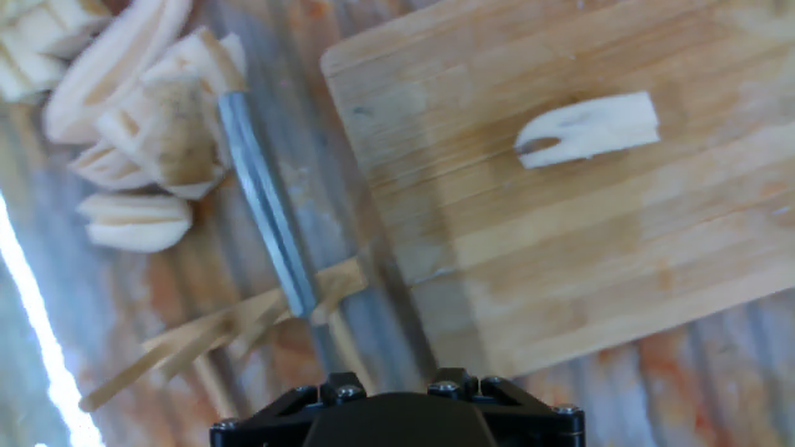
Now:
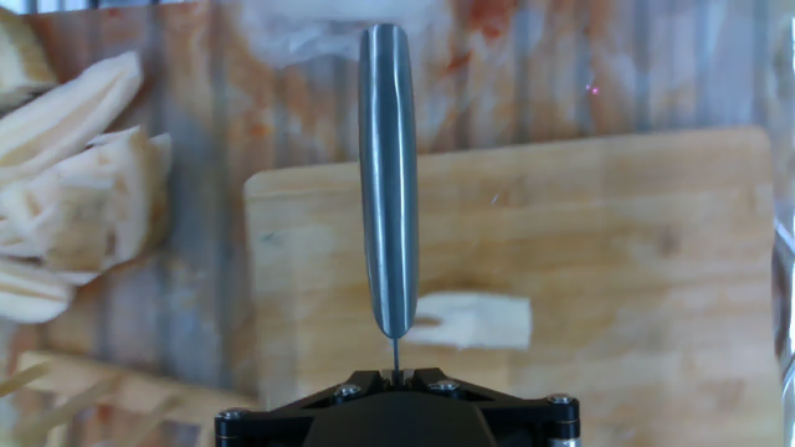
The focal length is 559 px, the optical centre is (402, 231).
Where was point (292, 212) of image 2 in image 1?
[376, 77]
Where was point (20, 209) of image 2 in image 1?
[120, 130]
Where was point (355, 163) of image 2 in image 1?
[424, 9]
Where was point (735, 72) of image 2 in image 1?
out of view
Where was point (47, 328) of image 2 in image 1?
[173, 259]
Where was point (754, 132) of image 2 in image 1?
out of view
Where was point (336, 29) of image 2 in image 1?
out of view
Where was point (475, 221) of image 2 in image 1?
[565, 32]
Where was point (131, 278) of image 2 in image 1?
[237, 191]
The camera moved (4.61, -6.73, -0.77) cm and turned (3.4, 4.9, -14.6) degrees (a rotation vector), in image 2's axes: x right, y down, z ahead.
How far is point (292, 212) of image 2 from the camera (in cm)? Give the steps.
Match in image 1: (376, 77)
Lens distortion: small
Without the rotation = (376, 77) rotated by (-3.4, -4.9, 14.6) degrees = (364, 104)
Disparity in y = 104 - 212 = -108 px
Pixels from centre = 104 - 231 = -127 px
Depth = (focal length * move down - pixels from centre * move ahead) / disparity = (559 * (-6.73) - (-127) * (-0.77)) / (-108) = (-3762.07 - 97.79) / (-108) = -3859.86 / (-108) = 35.7 cm
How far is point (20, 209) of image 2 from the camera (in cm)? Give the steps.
Match in image 1: (120, 130)
Lens distortion: small
Without the rotation = (120, 130) rotated by (-3.4, -4.9, 14.6) degrees = (94, 84)
Disparity in y = 84 - 209 = -125 px
Pixels from centre = 84 - 231 = -147 px
Depth = (focal length * move down - pixels from centre * move ahead) / disparity = (559 * (-6.73) - (-147) * (-0.77)) / (-125) = (-3762.07 - 113.19) / (-125) = -3875.26 / (-125) = 31.0 cm
